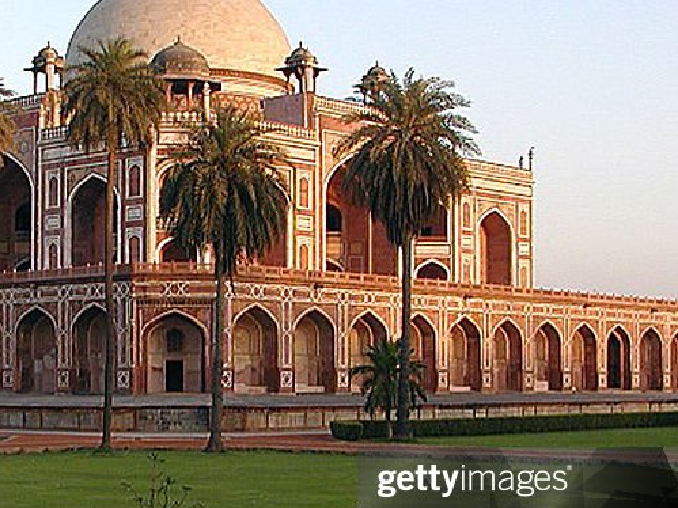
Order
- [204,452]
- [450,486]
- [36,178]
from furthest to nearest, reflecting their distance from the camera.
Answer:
[36,178], [204,452], [450,486]

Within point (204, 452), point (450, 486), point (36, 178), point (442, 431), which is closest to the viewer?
point (450, 486)

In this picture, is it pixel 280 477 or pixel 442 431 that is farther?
pixel 442 431

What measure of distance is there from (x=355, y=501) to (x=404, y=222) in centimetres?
1858

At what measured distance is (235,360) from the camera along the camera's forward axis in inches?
1990

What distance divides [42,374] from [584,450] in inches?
1123

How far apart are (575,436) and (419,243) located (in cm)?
2825

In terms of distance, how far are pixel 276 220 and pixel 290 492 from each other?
1426 centimetres

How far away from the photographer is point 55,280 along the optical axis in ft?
169

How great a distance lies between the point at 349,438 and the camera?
1371 inches

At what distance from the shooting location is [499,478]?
73.8ft

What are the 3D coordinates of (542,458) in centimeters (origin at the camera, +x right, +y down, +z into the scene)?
(369, 372, 2610)

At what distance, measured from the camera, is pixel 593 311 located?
6594 centimetres

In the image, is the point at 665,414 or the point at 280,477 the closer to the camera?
the point at 280,477

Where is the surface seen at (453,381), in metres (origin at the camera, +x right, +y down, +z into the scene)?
(4.67, 5.23, 58.90)

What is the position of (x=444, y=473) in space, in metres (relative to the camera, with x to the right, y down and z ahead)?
(1.68, 3.49, 22.74)

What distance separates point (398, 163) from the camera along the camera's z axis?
118 ft

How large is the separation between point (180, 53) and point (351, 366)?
14.8m

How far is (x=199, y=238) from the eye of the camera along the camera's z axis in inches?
1284

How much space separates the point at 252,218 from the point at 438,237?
3380cm

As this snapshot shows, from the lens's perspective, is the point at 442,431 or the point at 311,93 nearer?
the point at 442,431

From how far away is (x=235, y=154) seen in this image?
108 ft

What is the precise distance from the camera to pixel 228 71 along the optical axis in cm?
6390
